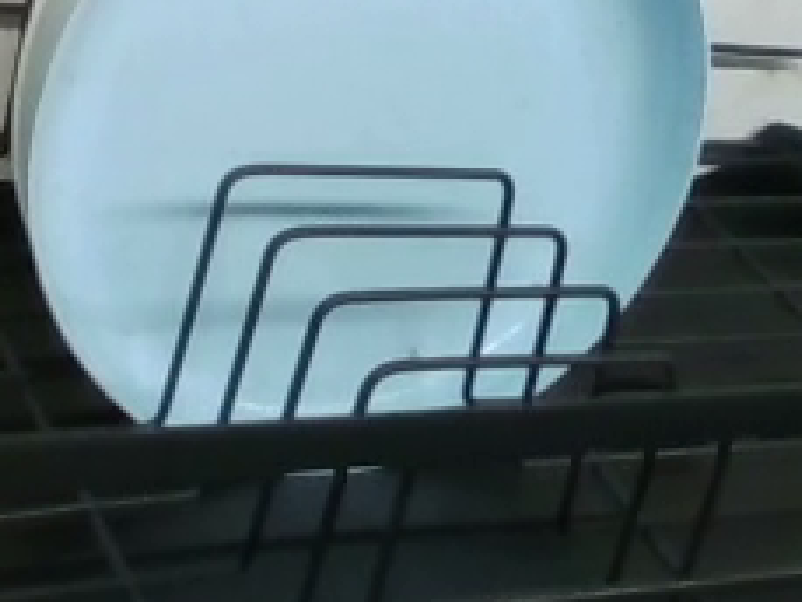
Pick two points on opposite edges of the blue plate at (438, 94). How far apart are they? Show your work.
Physical span ≈ 19.0 cm
Opposite edges: (37, 119), (705, 78)
Apparent span = √((705 − 37)² + (119 − 78)²) = 669 px
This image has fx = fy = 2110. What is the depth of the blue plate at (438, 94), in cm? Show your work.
Depth = focal length × physical span ÷ apparent span = 2110 × 19.0 ÷ 669 = 59.9 cm
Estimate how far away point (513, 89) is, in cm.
59.9
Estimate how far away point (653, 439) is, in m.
0.44
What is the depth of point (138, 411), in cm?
55.6
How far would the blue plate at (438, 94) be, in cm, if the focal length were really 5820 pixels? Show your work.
Depth = focal length × physical span ÷ apparent span = 5820 × 19.0 ÷ 669 = 165.3 cm
